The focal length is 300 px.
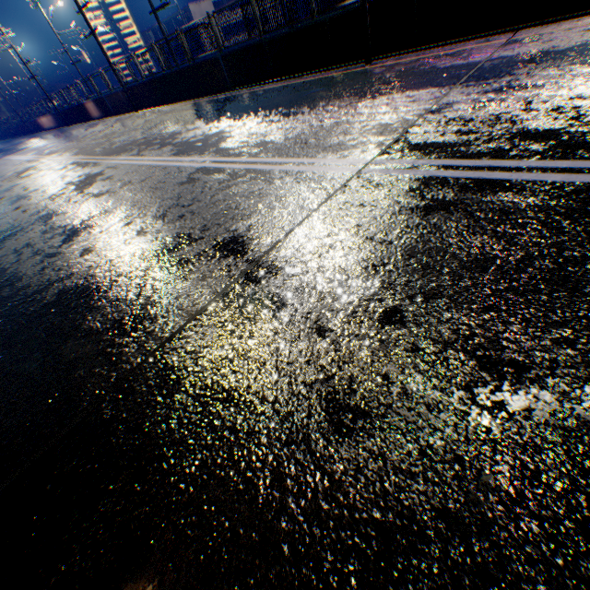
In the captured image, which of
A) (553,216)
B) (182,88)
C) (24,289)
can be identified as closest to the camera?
(553,216)

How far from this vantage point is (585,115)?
3100 millimetres

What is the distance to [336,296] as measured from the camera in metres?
2.15

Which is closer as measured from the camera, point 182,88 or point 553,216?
point 553,216

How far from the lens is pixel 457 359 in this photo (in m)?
1.57

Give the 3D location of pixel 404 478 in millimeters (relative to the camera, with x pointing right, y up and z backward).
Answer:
(465, -783, -1256)

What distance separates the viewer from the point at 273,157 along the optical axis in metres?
4.90

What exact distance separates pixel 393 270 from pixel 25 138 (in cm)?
5193

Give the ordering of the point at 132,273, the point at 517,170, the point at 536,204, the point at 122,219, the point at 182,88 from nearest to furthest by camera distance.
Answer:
1. the point at 536,204
2. the point at 517,170
3. the point at 132,273
4. the point at 122,219
5. the point at 182,88

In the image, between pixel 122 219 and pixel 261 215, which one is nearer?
pixel 261 215

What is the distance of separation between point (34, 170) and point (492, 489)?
16.8 metres

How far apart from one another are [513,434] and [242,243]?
8.54ft

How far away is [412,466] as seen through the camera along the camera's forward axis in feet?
4.20

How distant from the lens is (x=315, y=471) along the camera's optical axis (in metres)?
1.37

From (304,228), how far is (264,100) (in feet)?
27.3

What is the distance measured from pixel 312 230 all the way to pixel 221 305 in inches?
45.4

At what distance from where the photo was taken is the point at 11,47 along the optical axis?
23.9m

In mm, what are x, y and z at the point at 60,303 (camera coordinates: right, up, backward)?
(-2547, -95, -3203)

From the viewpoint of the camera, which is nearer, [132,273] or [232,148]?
[132,273]

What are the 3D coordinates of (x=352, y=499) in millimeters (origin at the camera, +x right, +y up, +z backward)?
(245, -867, -1253)

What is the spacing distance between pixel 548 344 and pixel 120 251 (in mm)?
4290

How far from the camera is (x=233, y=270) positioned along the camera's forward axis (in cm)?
276

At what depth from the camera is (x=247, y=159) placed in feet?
17.0
